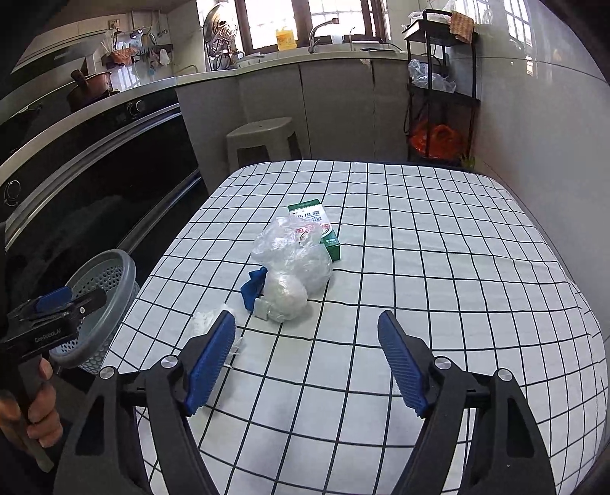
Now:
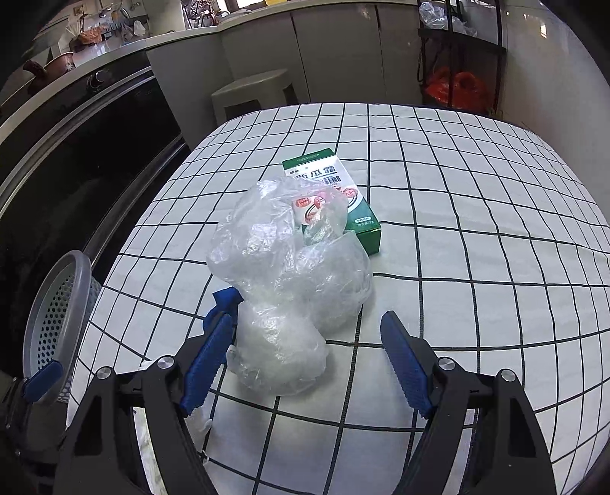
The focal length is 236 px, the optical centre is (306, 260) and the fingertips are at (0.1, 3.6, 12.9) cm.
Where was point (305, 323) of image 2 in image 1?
[298, 280]
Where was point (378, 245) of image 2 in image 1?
[339, 255]
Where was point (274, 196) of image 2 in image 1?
[285, 225]
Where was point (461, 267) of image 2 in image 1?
[388, 268]
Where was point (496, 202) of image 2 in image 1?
[426, 232]
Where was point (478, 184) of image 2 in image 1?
[415, 221]
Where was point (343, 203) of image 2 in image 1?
[320, 231]
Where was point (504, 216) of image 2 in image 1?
[429, 239]
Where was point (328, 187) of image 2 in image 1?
[313, 222]
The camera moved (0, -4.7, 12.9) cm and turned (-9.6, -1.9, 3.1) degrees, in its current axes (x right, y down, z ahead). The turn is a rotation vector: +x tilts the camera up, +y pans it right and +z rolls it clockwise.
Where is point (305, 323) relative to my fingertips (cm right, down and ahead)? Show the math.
Match in image 1: (298, 280)
Lens distortion: small
Without the rotation = (298, 280) rotated by (9.6, 1.9, -3.1) degrees = (306, 241)
Shift in y = 241 − 323 = -82 px
Pixels from centre = 241 − 260 = -19 px
Depth = (focal length × move down − pixels from centre × move ahead) / shift = (236 × (-4.7) − (-19) × 12.9) / (-82) = (-1109.2 − (-245.1)) / (-82) = -864.1 / (-82) = 10.5 cm
Right of the camera = (x − centre x) × depth / focal length = (305 − 306) × 10.5 / 236 = 0.0 cm
Down from the camera = (y − centre y) × depth / focal length = (323 − 260) × 10.5 / 236 = 2.8 cm
From the fingertips = (right, down, depth) − fingertips = (0.0, 2.8, 10.5) − (0.1, 3.6, 12.9) = (-0.1, -0.8, -2.4) cm
Between the fingers? maybe
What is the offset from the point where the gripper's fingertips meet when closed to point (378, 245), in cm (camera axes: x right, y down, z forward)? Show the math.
Match in image 1: (339, 255)
Lens distortion: small
Without the rotation = (339, 255) rotated by (9.6, 1.9, -3.1) degrees = (346, 213)
Shift in x = 346 − 378 = -32 px
Pixels from centre = 346 − 306 = 40 px
Depth = (focal length × move right − pixels from centre × move ahead) / shift = (236 × 0 − 40 × 12.9) / (-32) = (0 − 516) / (-32) = -516 / (-32) = 16.1 cm
Right of the camera ≈ 5.1 cm
Down from the camera ≈ -1.0 cm
From the fingertips = (right, down, depth) − fingertips = (5.1, -1.0, 16.1) − (0.1, 3.6, 12.9) = (5.0, -4.6, 3.2) cm
Between the fingers? no
